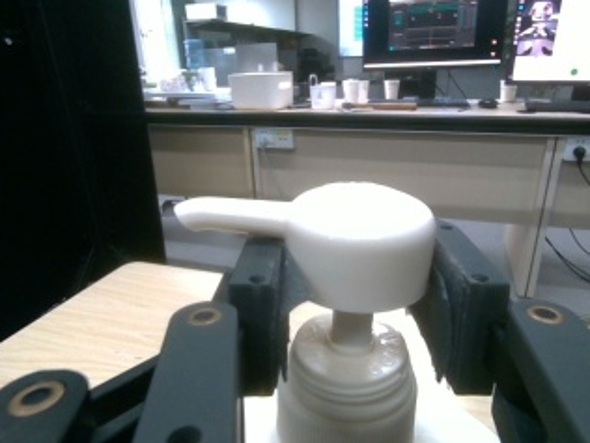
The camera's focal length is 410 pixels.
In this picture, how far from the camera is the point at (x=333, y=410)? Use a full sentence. The camera sees the point at (x=333, y=410) at a depth of 87 mm.
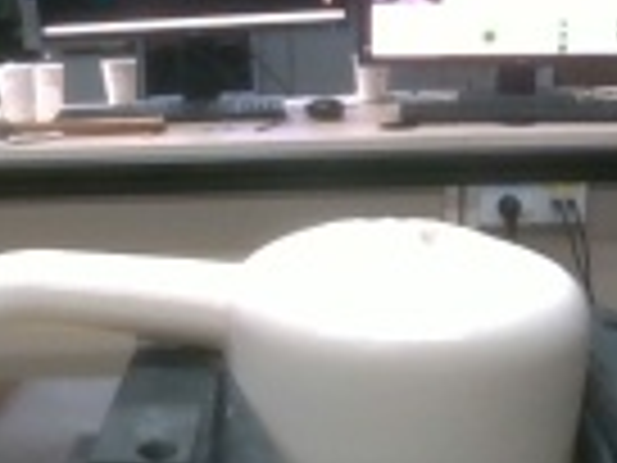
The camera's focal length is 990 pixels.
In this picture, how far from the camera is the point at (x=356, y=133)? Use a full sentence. The camera sees the point at (x=356, y=133) at a depth of 1699 mm.
